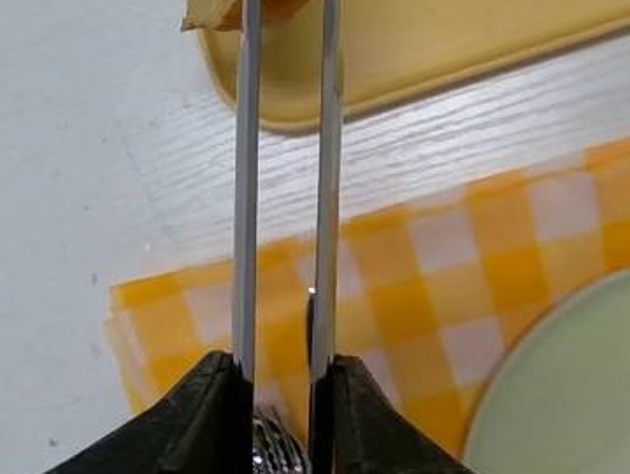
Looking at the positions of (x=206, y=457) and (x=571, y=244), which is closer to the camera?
(x=206, y=457)

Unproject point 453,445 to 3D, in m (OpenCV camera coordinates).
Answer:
(0.061, 0.092, 0.298)

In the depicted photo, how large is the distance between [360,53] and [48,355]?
19.8cm

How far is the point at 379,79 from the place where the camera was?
300 mm

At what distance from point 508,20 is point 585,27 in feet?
0.10

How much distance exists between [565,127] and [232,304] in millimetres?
162

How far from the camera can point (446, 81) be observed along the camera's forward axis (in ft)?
0.96

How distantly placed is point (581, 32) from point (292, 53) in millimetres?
121

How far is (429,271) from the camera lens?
29.6cm

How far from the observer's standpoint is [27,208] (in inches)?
12.56

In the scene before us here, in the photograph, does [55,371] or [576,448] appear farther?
[55,371]

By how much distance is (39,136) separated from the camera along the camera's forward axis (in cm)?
31.8

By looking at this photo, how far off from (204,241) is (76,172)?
0.220 ft

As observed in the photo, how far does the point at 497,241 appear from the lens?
0.950 feet

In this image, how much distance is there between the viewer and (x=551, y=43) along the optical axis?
0.29 meters

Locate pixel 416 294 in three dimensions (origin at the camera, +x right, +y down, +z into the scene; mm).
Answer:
(44, 25, 298)

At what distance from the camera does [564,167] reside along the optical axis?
0.28m

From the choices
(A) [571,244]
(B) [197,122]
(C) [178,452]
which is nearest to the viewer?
(C) [178,452]

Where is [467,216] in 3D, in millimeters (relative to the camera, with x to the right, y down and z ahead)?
(63, -8, 287)

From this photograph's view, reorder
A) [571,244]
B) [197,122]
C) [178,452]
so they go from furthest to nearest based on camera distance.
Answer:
[197,122] > [571,244] > [178,452]

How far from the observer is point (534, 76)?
0.976ft

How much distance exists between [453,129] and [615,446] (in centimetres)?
15.3

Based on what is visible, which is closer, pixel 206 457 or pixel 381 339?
pixel 206 457
